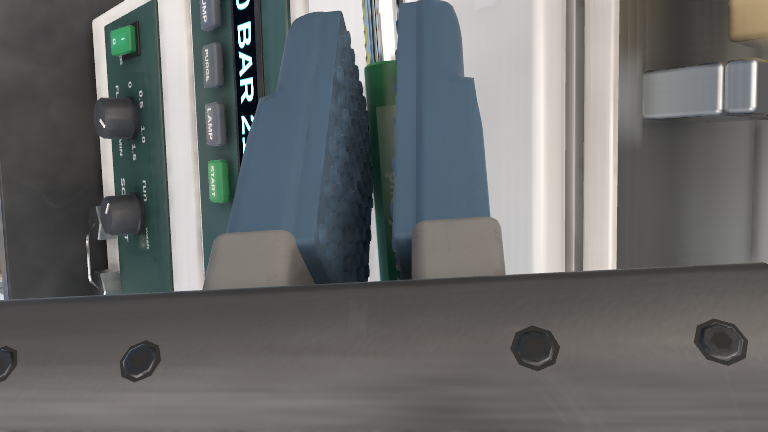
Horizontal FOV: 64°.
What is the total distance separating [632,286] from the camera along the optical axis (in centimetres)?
6.5

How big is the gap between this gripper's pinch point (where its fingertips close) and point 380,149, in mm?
14

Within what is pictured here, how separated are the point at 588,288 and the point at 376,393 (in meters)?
0.025

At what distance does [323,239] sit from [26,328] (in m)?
0.038

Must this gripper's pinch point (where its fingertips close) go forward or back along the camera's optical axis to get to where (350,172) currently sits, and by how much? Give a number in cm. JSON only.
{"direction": "back", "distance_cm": 2.0}

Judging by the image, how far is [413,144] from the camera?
3.59 inches

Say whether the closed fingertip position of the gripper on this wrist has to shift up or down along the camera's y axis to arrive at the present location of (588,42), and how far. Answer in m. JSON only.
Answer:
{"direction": "up", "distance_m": 0.027}

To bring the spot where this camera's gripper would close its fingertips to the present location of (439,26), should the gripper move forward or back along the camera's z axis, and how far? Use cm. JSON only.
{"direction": "back", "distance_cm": 2.3}

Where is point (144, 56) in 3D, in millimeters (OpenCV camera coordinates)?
(-166, -110, 425)

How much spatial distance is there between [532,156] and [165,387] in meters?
0.149

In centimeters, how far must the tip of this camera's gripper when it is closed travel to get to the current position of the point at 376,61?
0.6

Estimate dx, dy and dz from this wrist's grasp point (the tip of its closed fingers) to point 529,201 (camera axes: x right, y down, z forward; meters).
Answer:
(0.046, 0.023, 0.066)

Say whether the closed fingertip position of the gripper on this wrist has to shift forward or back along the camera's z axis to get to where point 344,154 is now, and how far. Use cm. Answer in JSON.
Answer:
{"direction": "back", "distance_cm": 2.4}

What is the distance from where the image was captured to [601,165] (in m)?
0.193

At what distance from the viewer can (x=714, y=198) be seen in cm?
24.4

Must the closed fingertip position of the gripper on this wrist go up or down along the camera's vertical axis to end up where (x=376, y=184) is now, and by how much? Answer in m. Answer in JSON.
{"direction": "down", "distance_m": 0.021}

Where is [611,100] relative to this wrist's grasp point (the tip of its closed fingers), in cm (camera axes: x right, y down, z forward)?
(7.0, -0.8, 6.1)

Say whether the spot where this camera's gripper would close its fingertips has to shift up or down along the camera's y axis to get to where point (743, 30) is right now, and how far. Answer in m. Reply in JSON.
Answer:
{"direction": "up", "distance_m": 0.029}

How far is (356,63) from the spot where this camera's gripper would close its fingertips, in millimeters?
130

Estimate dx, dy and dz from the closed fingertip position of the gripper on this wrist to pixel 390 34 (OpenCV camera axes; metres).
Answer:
(0.001, -0.010, 0.002)
